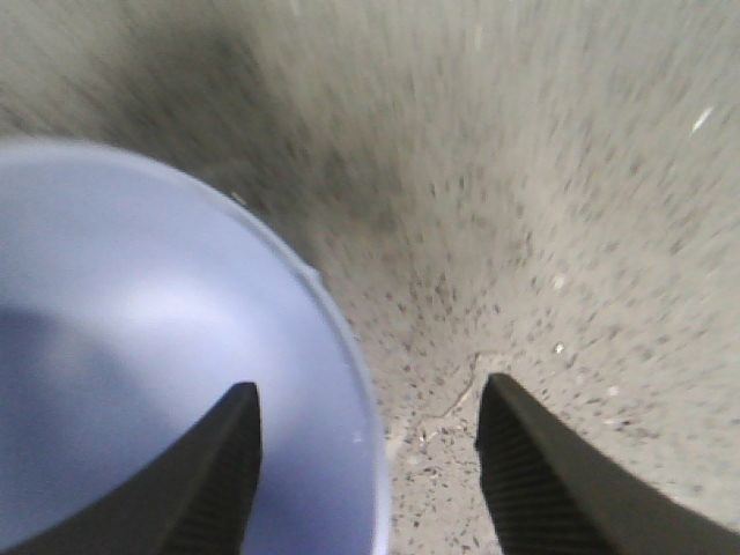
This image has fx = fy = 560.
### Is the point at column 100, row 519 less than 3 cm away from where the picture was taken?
nope

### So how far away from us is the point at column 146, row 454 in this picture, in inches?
7.7 in

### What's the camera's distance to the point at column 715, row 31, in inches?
7.2 in

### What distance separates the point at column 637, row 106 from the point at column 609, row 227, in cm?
4.0 cm

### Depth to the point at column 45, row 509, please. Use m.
0.189 m

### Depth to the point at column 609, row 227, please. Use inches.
7.3 in

